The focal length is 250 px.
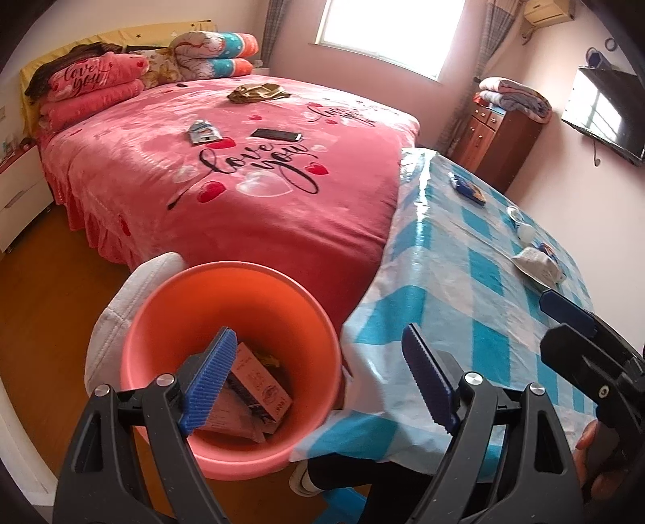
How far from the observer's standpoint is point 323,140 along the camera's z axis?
0.65 meters

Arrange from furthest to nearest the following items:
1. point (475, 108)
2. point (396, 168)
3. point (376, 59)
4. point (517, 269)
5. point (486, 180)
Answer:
point (376, 59) → point (475, 108) → point (486, 180) → point (396, 168) → point (517, 269)

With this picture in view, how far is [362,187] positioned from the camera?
1.636 ft

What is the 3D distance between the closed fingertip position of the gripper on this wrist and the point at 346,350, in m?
0.07

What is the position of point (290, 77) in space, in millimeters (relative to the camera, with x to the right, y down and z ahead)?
(-336, -2212, 2331)

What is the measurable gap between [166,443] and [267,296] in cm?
25.6

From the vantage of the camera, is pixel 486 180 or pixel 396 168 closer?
pixel 396 168

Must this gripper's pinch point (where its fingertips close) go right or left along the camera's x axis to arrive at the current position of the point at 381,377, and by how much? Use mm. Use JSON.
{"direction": "right", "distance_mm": 41}

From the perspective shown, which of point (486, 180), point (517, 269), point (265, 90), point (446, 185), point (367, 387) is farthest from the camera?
point (486, 180)

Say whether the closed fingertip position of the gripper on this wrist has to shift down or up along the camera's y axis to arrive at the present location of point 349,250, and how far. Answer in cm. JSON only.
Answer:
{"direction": "up", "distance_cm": 5.4}

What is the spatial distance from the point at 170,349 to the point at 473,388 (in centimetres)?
30.5

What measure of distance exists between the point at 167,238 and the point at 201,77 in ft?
5.37

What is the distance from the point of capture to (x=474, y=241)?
27.8 centimetres

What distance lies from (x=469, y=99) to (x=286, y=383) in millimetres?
2848

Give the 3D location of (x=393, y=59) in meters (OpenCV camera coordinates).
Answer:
(0.814, -2.217, 1.904)

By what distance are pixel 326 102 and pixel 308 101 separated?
0.10 meters

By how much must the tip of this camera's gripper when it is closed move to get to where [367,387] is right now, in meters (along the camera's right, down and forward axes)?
(0.033, 0.048, 0.017)

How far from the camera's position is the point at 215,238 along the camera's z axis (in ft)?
1.22

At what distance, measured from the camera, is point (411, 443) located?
11.0 centimetres

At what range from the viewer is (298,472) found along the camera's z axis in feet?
1.48

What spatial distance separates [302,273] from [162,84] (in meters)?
1.78

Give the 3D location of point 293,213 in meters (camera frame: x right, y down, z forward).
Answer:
(-0.039, -0.077, 0.374)

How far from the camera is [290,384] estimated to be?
374mm

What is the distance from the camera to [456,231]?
27.8cm

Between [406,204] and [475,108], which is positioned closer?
[406,204]

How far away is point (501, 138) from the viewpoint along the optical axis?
1.18 metres

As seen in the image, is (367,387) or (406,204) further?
(406,204)
